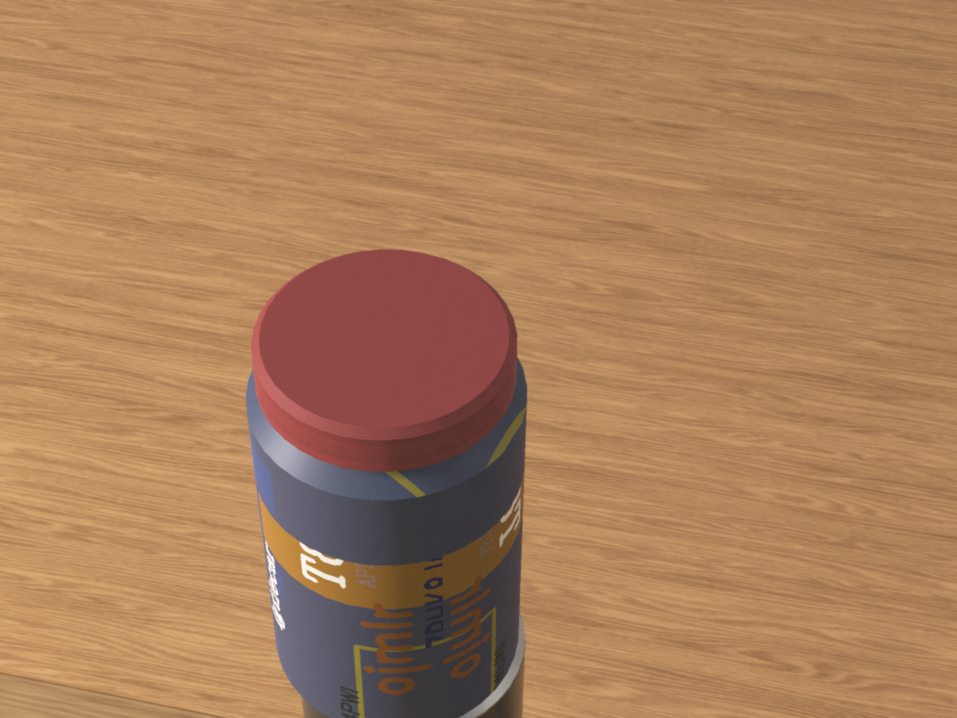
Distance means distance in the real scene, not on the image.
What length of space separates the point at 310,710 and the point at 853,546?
1.171 meters

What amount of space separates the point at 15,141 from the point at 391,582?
1.666m

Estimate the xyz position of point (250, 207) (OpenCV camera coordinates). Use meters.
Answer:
(-0.240, -0.159, 1.945)

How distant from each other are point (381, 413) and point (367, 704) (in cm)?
10.6

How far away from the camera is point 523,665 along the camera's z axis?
21.08 inches

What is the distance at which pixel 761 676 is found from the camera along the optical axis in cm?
154.2

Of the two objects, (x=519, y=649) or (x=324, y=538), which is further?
(x=519, y=649)

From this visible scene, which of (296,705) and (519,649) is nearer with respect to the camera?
(519,649)

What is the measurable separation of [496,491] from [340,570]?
0.043 m

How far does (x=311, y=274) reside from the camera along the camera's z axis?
45.2 cm

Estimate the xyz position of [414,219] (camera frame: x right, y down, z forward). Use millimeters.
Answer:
(-67, -146, 1933)

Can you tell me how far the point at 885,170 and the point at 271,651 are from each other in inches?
34.49

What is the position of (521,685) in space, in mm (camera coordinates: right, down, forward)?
(12, 95, 538)

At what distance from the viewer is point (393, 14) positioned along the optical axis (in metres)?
2.184

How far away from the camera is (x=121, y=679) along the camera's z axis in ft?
5.041

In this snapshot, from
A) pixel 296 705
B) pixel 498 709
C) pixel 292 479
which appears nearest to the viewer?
pixel 292 479

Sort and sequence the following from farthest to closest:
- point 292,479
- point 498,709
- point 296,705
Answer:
1. point 296,705
2. point 498,709
3. point 292,479

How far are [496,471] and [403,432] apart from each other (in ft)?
0.108

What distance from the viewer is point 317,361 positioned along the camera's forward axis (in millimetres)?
432

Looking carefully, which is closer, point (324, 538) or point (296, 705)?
point (324, 538)

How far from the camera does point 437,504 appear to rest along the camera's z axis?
1.423 ft

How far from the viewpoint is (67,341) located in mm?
1808

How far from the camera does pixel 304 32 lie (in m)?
2.159
